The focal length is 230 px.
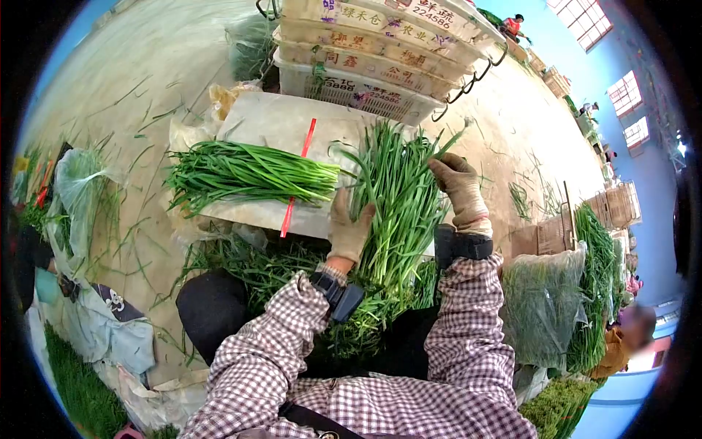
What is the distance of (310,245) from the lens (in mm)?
601

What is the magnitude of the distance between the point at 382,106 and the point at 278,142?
0.464 m

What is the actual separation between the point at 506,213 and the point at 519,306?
2.003ft

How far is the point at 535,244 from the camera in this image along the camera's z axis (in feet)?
3.975

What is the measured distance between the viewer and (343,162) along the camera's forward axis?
1.900 feet

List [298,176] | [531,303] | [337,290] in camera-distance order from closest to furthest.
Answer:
[337,290], [298,176], [531,303]

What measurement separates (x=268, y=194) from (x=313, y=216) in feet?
0.388

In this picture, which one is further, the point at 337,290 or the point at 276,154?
the point at 276,154

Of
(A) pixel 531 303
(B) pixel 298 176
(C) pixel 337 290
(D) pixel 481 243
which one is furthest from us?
(A) pixel 531 303

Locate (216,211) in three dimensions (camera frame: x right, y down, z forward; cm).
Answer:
(-31.8, -3.3, 47.0)

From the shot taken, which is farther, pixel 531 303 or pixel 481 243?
pixel 531 303

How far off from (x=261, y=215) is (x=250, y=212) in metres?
0.028

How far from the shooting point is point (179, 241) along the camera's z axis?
2.174ft

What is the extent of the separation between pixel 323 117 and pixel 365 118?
0.448 ft

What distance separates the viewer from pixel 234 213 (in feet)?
1.562

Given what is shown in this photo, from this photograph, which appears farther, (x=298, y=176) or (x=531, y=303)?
(x=531, y=303)

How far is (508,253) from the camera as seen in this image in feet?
3.588

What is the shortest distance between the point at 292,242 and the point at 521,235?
1424 millimetres

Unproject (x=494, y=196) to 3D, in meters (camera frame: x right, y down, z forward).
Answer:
(0.889, -0.173, 1.169)

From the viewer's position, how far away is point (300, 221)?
514 mm

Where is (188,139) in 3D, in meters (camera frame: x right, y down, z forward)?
(-0.545, -0.288, 0.576)

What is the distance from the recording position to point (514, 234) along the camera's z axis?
114.7 cm

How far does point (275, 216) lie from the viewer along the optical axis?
1.623 ft
